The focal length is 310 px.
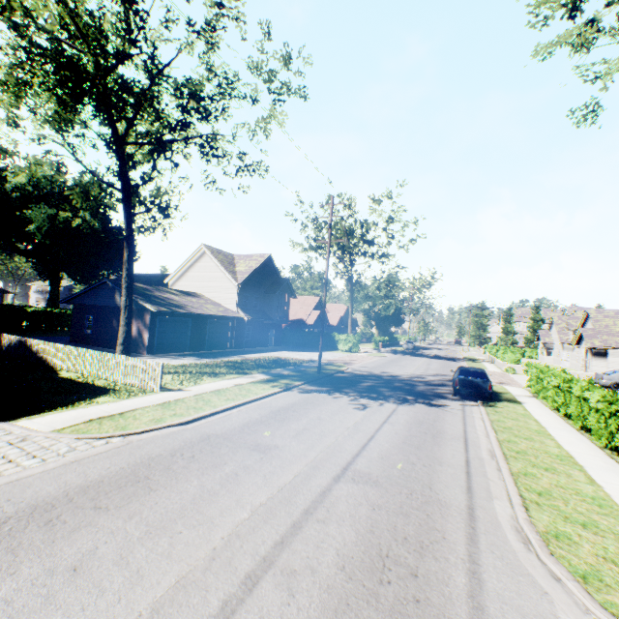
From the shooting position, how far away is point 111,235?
2143 inches

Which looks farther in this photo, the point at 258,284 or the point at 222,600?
the point at 258,284

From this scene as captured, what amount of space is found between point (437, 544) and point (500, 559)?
0.92 meters

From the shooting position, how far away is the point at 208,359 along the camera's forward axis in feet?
78.7

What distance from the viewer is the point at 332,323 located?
56156mm

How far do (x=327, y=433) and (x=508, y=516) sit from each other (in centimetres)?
502

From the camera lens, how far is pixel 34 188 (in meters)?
46.2

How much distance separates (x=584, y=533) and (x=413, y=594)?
388 centimetres

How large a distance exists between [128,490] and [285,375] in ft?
43.5

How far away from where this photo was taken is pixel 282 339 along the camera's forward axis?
44.5 meters

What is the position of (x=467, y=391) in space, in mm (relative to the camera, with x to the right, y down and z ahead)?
(8303, 4291, 16250)

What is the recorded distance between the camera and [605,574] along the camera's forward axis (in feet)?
15.1

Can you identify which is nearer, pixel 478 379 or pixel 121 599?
pixel 121 599

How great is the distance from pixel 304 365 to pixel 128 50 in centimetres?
2018

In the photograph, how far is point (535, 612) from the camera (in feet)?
13.0

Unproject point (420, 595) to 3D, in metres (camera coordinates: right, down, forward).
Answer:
(1.46, 3.77, 4.08)

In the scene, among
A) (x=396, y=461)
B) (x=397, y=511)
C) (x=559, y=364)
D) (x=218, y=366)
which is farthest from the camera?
(x=559, y=364)

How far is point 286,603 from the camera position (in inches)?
150

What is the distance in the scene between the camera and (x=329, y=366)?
2494cm

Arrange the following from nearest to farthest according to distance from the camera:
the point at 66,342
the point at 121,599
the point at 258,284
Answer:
the point at 121,599, the point at 66,342, the point at 258,284

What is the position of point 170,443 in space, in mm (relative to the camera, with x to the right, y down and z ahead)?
(-3654, 3527, 8148)

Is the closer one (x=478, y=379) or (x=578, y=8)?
(x=578, y=8)

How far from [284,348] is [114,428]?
29751mm
